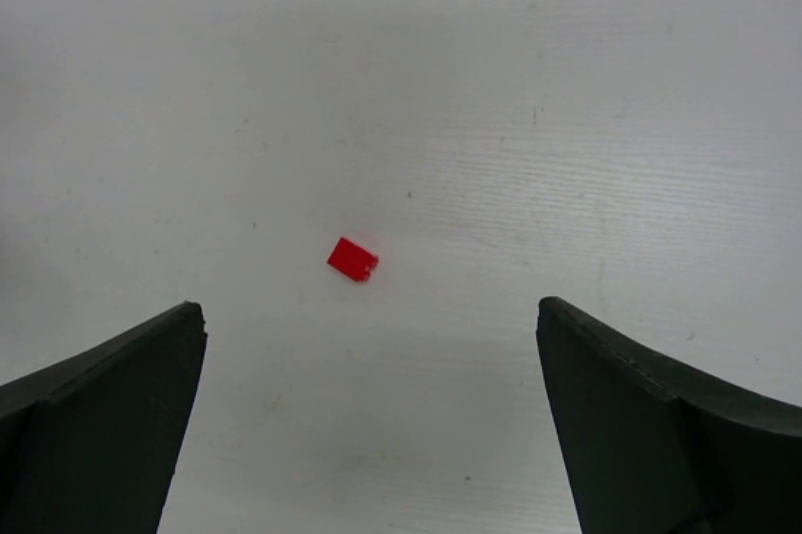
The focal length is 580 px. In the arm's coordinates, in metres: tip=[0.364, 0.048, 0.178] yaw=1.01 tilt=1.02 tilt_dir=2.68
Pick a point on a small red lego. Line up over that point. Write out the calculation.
Small red lego: pixel (355, 263)
Going straight down, the gripper lands at: (432, 314)
Offset right in the picture ~ -0.037 m
Offset up in the picture ~ 0.027 m
Picture right, in the arm's axes = (cos(yaw), sin(yaw)) = (cos(1.01), sin(1.01)) = (0.532, 0.847)
Picture up, in the arm's axes = (-sin(yaw), cos(yaw)) = (-0.847, 0.532)
Move = offset right * picture right + offset up * picture up = -0.037 * (0.532, 0.847) + 0.027 * (-0.847, 0.532) = (-0.043, -0.017) m
Target = tip + move = (0.364, 0.048) + (-0.043, -0.017) = (0.321, 0.031) m
Distance to move = sqrt((-0.043)**2 + (-0.017)**2) = 0.046 m
Already lined up (within 0.02 m)? 0.046 >= 0.02, so no
